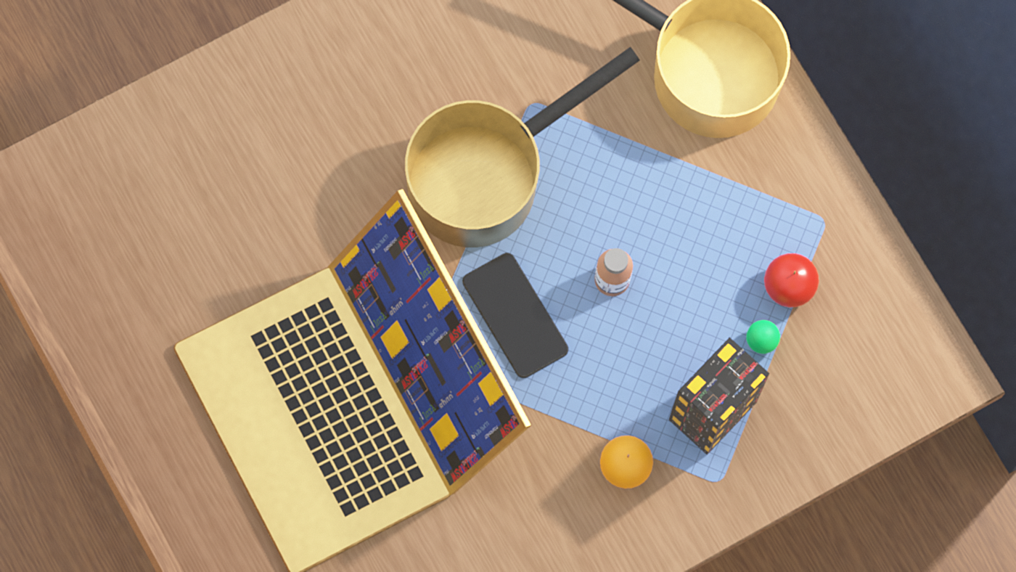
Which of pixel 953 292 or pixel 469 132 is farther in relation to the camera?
pixel 953 292

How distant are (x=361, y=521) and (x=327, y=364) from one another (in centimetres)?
20.7

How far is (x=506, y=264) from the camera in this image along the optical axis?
3.985 meters

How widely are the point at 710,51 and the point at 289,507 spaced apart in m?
0.813

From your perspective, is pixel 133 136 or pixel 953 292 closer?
pixel 133 136

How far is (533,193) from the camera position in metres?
3.940

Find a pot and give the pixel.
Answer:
[717,63]

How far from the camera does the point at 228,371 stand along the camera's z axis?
3938 mm

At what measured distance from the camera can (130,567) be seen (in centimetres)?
482.7

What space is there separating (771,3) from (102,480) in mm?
1277

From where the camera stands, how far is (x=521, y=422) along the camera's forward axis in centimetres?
375.1

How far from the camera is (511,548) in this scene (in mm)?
3899

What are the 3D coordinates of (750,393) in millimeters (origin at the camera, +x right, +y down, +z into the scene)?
(295, 130, 3789)

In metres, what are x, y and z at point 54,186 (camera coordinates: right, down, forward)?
(-0.583, -0.127, 4.009)

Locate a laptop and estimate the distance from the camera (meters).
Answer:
[354,393], 3.933 meters

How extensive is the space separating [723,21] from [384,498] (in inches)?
30.48

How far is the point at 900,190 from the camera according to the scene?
4668 millimetres

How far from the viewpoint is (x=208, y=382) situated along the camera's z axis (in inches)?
154.87
